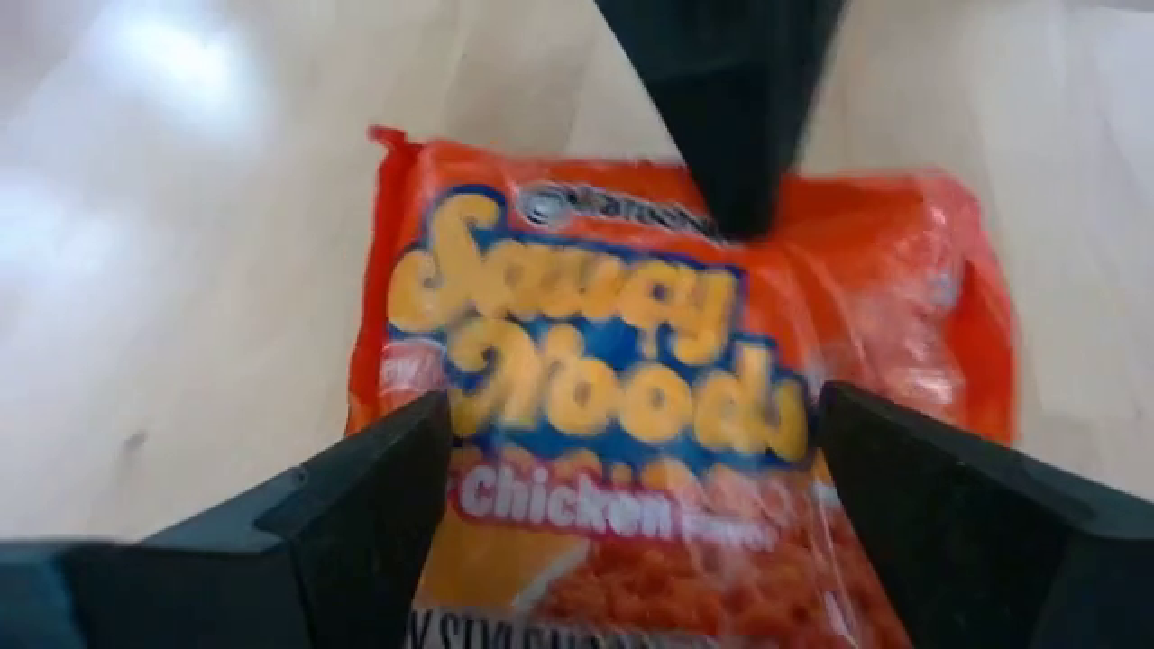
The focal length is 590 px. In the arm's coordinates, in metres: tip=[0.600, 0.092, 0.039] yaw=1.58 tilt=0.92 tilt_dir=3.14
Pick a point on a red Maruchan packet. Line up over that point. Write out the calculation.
Red Maruchan packet: at (631, 341)
Going straight down, the gripper lands at: (631, 425)
Gap right in the image ~ 0.000 m
Gap up in the image ~ 0.015 m
Image right, in the arm's axes = (cos(yaw), sin(yaw)) = (cos(1.58), sin(1.58)) = (-0.009, 1.000)
Image up, in the arm's axes = (-sin(yaw), cos(yaw)) = (-1.000, -0.009)
Move = gap right * image right + gap up * image up = 0.000 * (-0.009, 1.000) + 0.015 * (-1.000, -0.009) = (-0.015, 0.000) m
Goal = tip + move = (0.600, 0.092) + (-0.015, 0.000) = (0.585, 0.092) m
Distance to move = sqrt((-0.015)**2 + 0.000**2) = 0.015 m
Lined up to begin with (within 0.02 m)? 0.015 < 0.02, so yes
